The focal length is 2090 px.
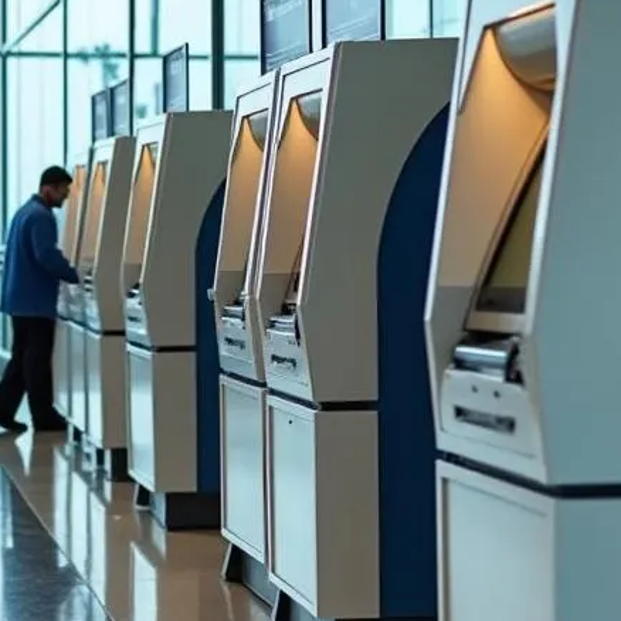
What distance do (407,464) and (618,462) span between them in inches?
76.0

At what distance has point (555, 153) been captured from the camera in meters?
3.41

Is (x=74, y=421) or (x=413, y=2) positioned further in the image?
(x=74, y=421)

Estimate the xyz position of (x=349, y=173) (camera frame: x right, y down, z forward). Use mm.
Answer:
(96, -339, 5199)

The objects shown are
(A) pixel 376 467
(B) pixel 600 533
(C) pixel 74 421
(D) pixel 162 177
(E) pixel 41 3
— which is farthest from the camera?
(E) pixel 41 3

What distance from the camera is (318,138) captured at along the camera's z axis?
5.52 metres

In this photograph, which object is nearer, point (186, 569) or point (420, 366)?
point (420, 366)

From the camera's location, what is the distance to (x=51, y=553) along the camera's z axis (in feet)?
24.3

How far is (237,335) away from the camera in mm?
6252

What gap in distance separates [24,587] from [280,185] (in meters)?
1.70

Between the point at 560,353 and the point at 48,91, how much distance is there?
11.9 metres

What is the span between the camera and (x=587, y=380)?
3.44m

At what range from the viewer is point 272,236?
5813mm

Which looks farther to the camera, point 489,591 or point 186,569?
point 186,569

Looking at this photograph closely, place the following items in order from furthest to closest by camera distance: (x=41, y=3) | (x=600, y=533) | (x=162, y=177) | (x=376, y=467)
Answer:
(x=41, y=3) → (x=162, y=177) → (x=376, y=467) → (x=600, y=533)

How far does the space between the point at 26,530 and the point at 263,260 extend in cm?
253

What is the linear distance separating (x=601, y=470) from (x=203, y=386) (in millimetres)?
4506

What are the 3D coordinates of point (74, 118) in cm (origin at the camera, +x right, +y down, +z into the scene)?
(-153, -125, 1353)

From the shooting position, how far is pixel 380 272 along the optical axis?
208 inches

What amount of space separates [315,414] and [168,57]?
471cm

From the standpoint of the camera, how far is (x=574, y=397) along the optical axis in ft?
11.3

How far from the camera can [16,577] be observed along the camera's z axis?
685 cm

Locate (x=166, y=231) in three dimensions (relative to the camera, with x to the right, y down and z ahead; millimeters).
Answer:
(-540, -295, 7841)
